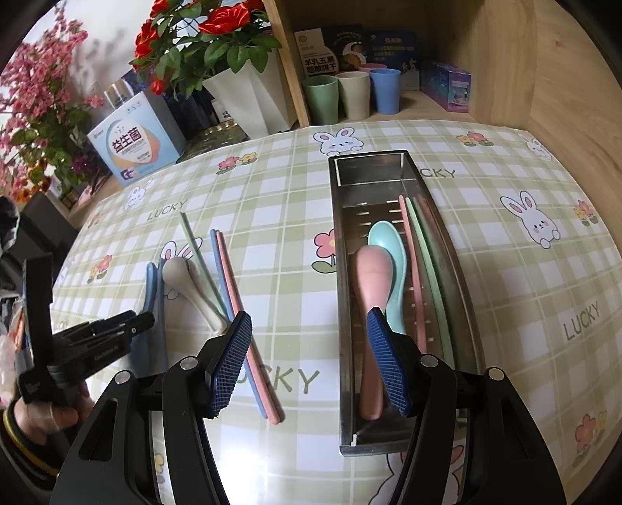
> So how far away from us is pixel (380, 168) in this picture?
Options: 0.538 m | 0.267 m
0.267 m
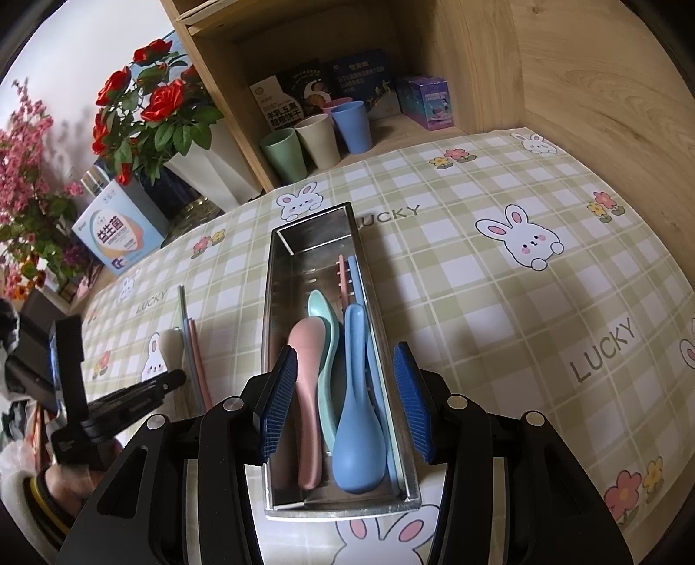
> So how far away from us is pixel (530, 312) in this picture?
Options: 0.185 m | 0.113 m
0.185 m
